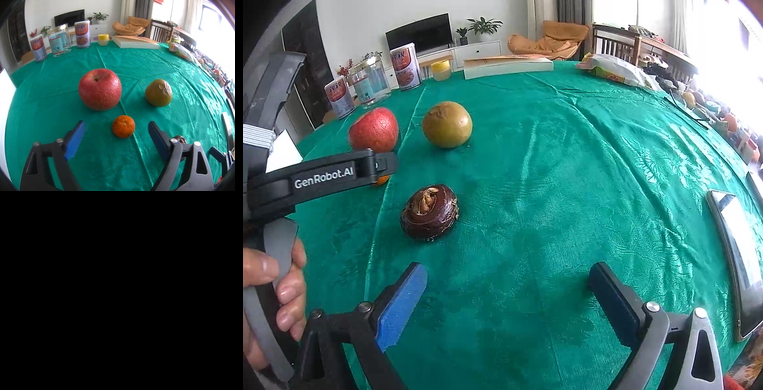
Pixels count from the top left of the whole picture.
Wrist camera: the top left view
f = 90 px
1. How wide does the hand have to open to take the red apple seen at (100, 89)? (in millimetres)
60 millimetres.
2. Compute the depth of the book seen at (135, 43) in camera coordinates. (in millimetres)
328 millimetres.
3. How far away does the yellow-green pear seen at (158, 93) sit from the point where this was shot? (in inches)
5.1 inches.
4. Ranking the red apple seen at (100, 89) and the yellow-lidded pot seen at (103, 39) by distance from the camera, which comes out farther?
The yellow-lidded pot.
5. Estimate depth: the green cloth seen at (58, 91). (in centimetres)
17.0 centimetres.
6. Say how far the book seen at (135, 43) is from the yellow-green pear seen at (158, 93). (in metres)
0.296 metres.
